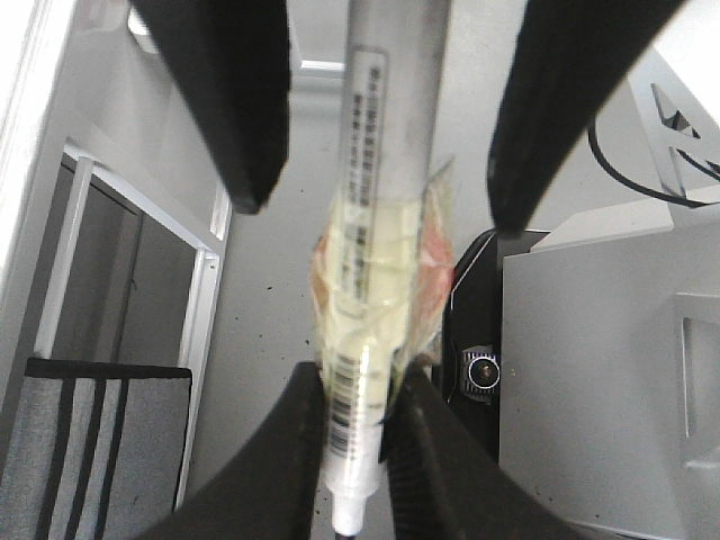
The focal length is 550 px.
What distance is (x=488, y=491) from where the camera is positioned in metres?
0.072

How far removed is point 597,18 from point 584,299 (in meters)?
0.646

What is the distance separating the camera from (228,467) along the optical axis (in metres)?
0.075

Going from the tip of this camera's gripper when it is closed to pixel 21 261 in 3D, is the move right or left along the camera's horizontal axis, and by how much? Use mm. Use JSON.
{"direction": "left", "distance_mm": 164}

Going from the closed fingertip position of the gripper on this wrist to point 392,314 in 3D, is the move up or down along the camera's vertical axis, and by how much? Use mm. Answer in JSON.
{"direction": "up", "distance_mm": 21}

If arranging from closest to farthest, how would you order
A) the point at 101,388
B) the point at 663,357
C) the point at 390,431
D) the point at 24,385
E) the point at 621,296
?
the point at 390,431, the point at 24,385, the point at 101,388, the point at 663,357, the point at 621,296

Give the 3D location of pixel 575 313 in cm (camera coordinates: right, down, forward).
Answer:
(25.8, 7.9, 67.1)

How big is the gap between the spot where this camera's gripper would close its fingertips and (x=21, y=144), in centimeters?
23.0

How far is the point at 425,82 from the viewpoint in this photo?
8.2 centimetres

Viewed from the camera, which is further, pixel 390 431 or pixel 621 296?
pixel 621 296

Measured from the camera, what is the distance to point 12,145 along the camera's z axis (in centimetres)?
26.0

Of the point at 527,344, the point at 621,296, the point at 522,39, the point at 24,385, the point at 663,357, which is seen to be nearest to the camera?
the point at 522,39

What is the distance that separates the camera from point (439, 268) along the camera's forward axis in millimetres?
106

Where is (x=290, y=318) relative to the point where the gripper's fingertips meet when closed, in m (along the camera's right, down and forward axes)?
(-0.132, 0.102, 0.934)

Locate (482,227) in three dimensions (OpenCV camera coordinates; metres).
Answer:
(0.240, -0.039, 1.099)

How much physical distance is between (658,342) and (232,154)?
0.549m

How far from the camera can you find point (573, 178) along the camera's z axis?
3.686ft

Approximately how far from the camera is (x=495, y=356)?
0.866 meters

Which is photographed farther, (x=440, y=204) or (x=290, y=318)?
(x=290, y=318)

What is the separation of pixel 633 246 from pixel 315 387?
568 mm

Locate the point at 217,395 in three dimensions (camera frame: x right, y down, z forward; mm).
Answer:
(-261, 269, 1016)

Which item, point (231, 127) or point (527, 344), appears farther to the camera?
point (527, 344)

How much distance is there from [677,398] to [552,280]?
0.838 ft

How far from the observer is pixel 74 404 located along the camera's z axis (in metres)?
0.376

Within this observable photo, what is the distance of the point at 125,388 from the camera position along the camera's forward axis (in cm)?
44.2

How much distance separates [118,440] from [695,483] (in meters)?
0.473
